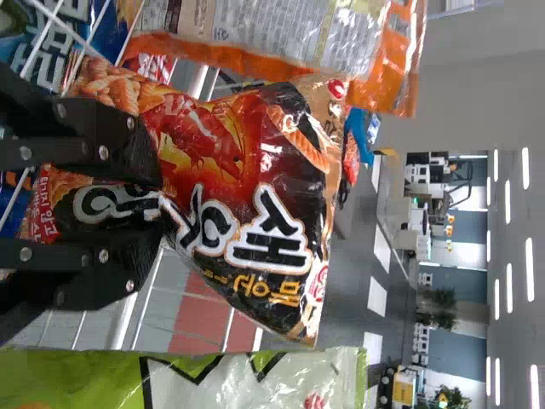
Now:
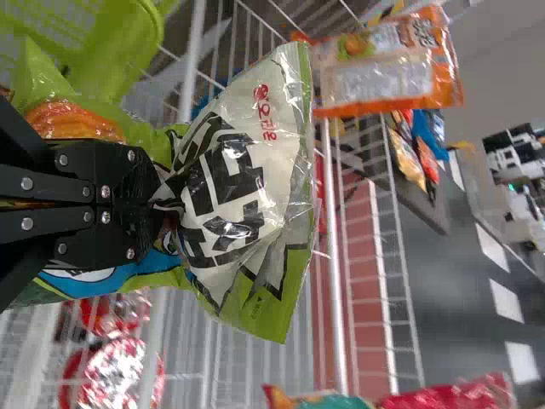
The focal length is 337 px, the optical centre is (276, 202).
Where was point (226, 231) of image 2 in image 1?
moved
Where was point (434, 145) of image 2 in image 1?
[363, 146]
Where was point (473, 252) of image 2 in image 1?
[366, 249]
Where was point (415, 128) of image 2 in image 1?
[349, 122]
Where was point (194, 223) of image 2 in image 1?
moved
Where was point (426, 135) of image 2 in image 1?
[359, 133]
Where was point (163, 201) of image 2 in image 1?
moved
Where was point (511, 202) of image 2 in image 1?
[410, 213]
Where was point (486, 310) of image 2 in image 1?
[359, 303]
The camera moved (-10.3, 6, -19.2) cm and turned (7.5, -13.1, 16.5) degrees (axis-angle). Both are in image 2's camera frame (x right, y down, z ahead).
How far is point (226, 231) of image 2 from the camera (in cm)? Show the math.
In image 1: it moved, so can't triangulate
Depth by eye ≈ 15.4 cm
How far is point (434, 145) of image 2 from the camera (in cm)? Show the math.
In image 1: (363, 146)
Lens distortion: small
Corrected for the turn = (363, 146) rotated by (-7.5, 13.1, -16.5) degrees = (433, 152)
Parallax in y = 152 - 145 = 7 px, too small to triangulate
Depth by eye ≈ 157.6 cm
